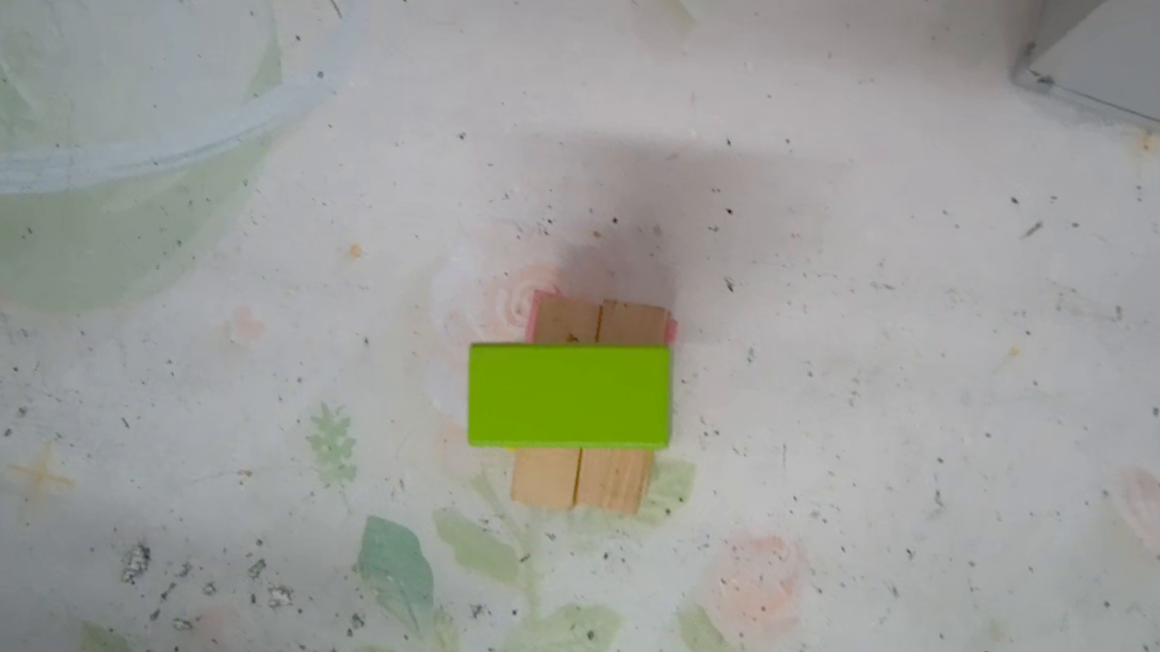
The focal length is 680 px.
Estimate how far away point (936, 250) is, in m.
0.301
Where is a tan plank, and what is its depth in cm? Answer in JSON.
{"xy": [617, 473], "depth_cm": 26.1}
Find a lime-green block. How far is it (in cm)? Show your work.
Position in the image: (549, 393)
Endpoints: (469, 395), (670, 397)
Apparent size = sqrt((670 - 469)^2 + (397 - 395)^2) = 201 px
Actual size ≈ 5.9 cm
Distance = focal length * actual size / apparent size = 680 * 5.9 / 201 = 20.0 cm
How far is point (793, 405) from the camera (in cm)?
30.3
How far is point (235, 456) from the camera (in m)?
0.315
